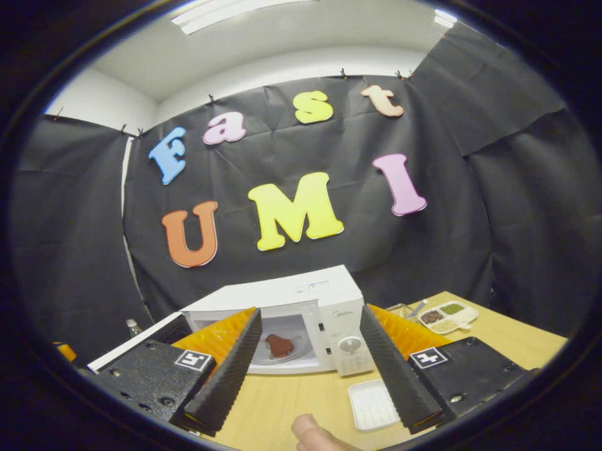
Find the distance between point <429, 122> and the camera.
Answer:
76.0 centimetres
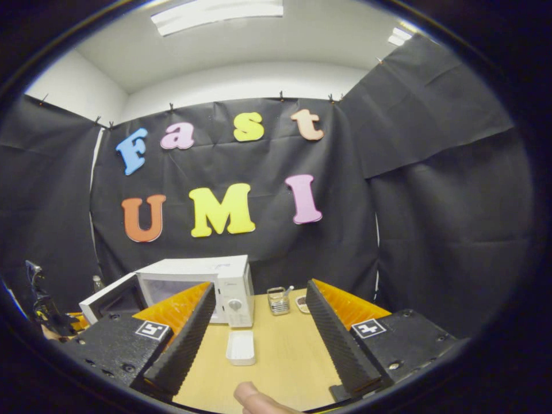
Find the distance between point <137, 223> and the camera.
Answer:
83.1 centimetres
